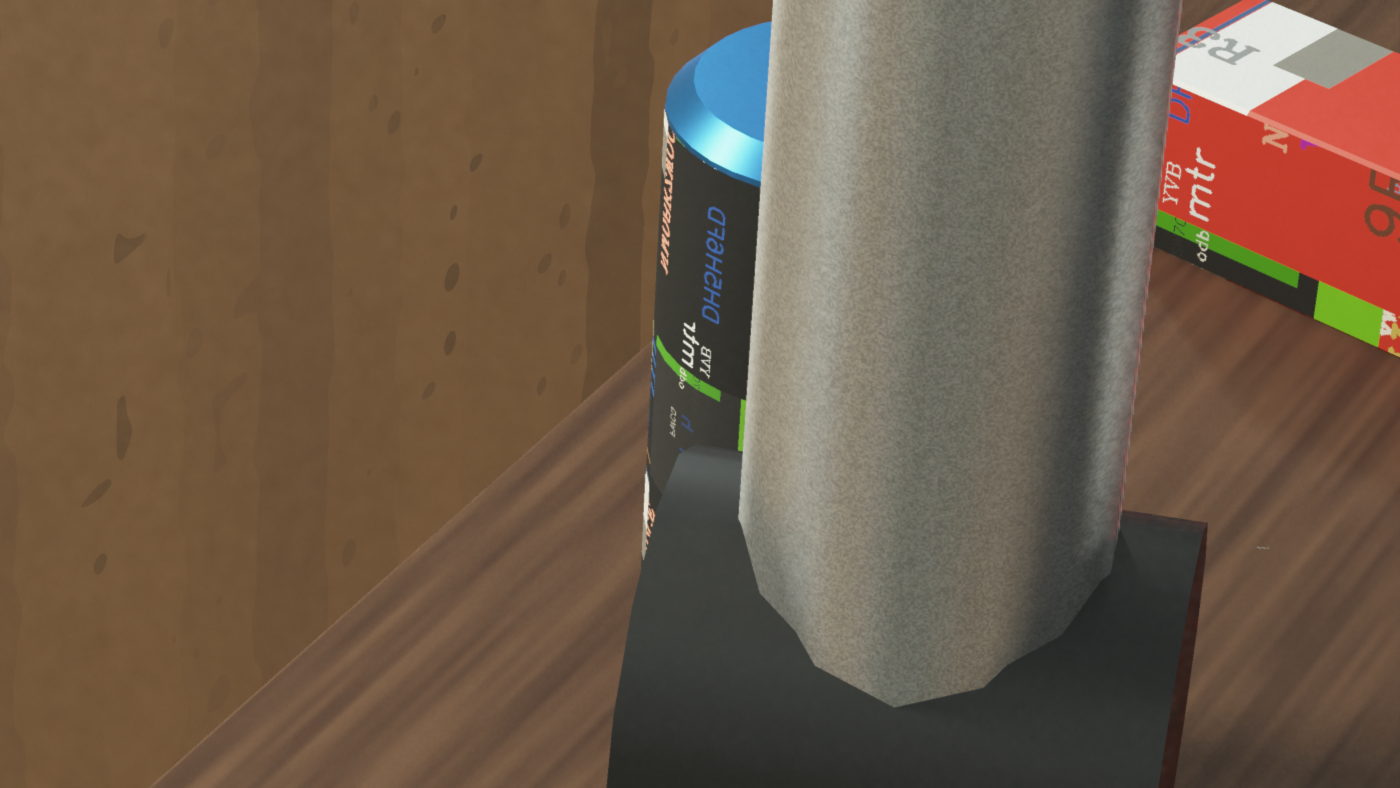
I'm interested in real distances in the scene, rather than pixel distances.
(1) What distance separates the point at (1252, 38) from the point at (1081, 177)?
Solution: 370 mm
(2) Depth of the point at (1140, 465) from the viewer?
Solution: 841 mm
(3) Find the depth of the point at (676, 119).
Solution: 673 mm
